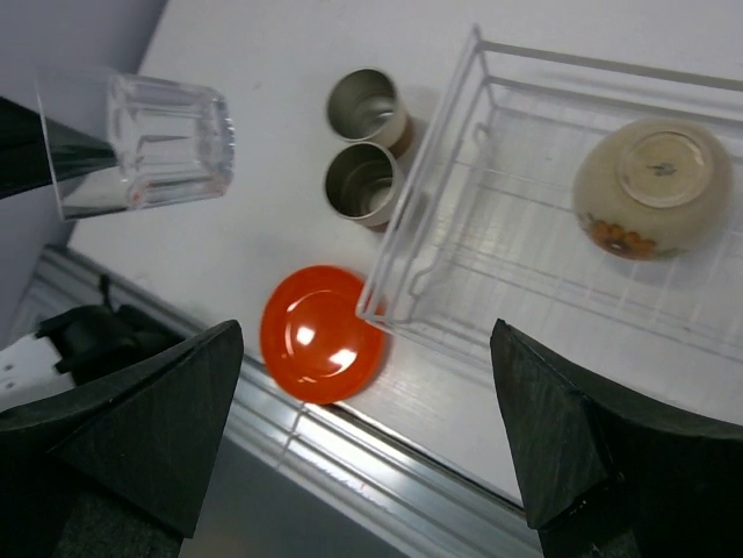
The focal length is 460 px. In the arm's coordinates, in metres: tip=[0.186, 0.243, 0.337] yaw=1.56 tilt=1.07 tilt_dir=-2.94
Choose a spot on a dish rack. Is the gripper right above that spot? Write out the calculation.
Dish rack: pixel (485, 244)
Where the gripper would land: (495, 343)
Gap right in the picture ≈ -0.006 m
Gap up in the picture ≈ 0.101 m
Picture right, in the arm's axes = (cos(yaw), sin(yaw)) = (cos(1.56), sin(1.56)) = (0.011, 1.000)
Picture up, in the arm's axes = (-sin(yaw), cos(yaw)) = (-1.000, 0.011)
Move = gap right × picture right + gap up × picture up = -0.006 × (0.011, 1.000) + 0.101 × (-1.000, 0.011) = (-0.101, -0.005) m
Goal = tip + move = (0.186, 0.243) + (-0.101, -0.005) = (0.085, 0.238) m
Distance to move = √((-0.101)² + (-0.005)²) = 0.101 m
Lined up (within 0.02 m)? 0.101 ≥ 0.02, so no
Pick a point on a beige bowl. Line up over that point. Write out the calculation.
Beige bowl: pixel (654, 185)
Where the gripper would land: (495, 343)
Gap right in the picture ≈ 0.131 m
Gap up in the picture ≈ 0.112 m
Picture right, in the arm's axes = (cos(yaw), sin(yaw)) = (cos(1.56), sin(1.56)) = (0.011, 1.000)
Picture up, in the arm's axes = (-sin(yaw), cos(yaw)) = (-1.000, 0.011)
Move = gap right × picture right + gap up × picture up = 0.131 × (0.011, 1.000) + 0.112 × (-1.000, 0.011) = (-0.111, 0.132) m
Goal = tip + move = (0.186, 0.243) + (-0.111, 0.132) = (0.075, 0.375) m
Distance to move = √((-0.111)² + 0.132²) = 0.172 m
Already lined up (within 0.02 m)? 0.172 ≥ 0.02, so no
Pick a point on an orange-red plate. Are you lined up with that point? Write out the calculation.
Orange-red plate: pixel (320, 351)
Where the gripper would land: (495, 343)
Gap right in the picture ≈ -0.190 m
Gap up in the picture ≈ -0.009 m
Picture right, in the arm's axes = (cos(yaw), sin(yaw)) = (cos(1.56), sin(1.56)) = (0.011, 1.000)
Picture up, in the arm's axes = (-sin(yaw), cos(yaw)) = (-1.000, 0.011)
Move = gap right × picture right + gap up × picture up = -0.190 × (0.011, 1.000) + (-0.009) × (-1.000, 0.011) = (0.007, -0.190) m
Goal = tip + move = (0.186, 0.243) + (0.007, -0.190) = (0.193, 0.053) m
Distance to move = √(0.007² + (-0.190)²) = 0.190 m
Lined up (within 0.02 m)? 0.190 ≥ 0.02, so no
